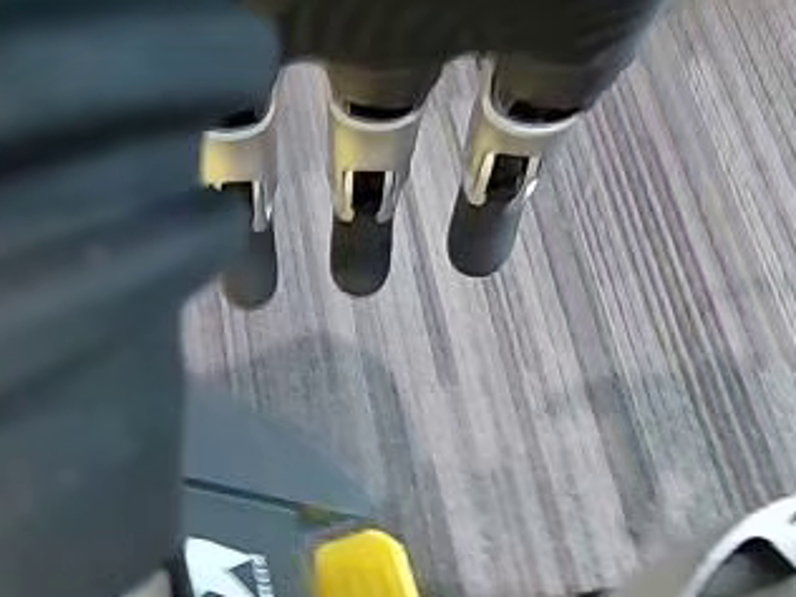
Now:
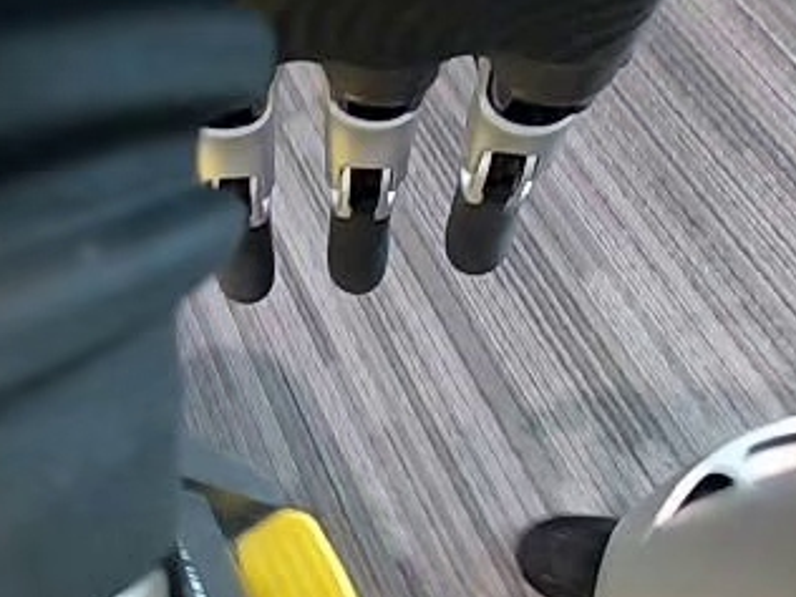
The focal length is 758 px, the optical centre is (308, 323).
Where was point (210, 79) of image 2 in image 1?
on the gripper
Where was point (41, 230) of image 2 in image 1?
on the gripper
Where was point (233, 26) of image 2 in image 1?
on the gripper
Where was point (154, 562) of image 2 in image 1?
on the gripper
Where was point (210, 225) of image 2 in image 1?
on the gripper
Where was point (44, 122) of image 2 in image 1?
on the gripper
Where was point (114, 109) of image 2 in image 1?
on the gripper
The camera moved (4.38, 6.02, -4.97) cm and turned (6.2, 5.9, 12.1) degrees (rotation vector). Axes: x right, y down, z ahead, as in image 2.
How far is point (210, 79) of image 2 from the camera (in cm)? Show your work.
Match in image 1: it moves with the camera, so can't triangulate
Depth by eye ≈ 5.6 cm
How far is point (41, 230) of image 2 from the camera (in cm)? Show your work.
Match in image 1: it moves with the camera, so can't triangulate
Depth by eye ≈ 5.1 cm
